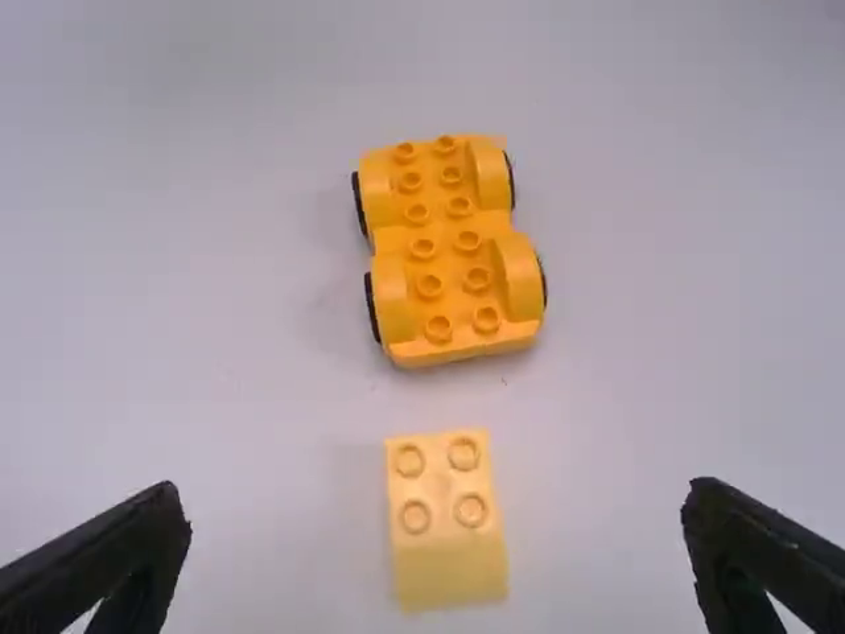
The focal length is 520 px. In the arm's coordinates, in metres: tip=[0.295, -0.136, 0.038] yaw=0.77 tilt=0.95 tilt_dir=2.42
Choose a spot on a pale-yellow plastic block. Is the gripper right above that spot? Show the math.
Pale-yellow plastic block: pixel (448, 530)
Where the gripper would land: (459, 538)
Gap right in the image ≈ -0.004 m
Gap up in the image ≈ 0.002 m
Image right, in the arm's axes = (cos(yaw), sin(yaw)) = (cos(0.77), sin(0.77)) = (0.718, 0.696)
Image up, in the arm's axes = (-sin(yaw), cos(yaw)) = (-0.696, 0.718)
Move = gap right × image right + gap up × image up = -0.004 × (0.718, 0.696) + 0.002 × (-0.696, 0.718) = (-0.004, -0.001) m
Goal = tip + move = (0.295, -0.136) + (-0.004, -0.001) = (0.291, -0.137) m
Distance to move = √((-0.004)² + (-0.001)²) = 0.004 m
Lined up (within 0.02 m)? 0.004 < 0.02, so yes
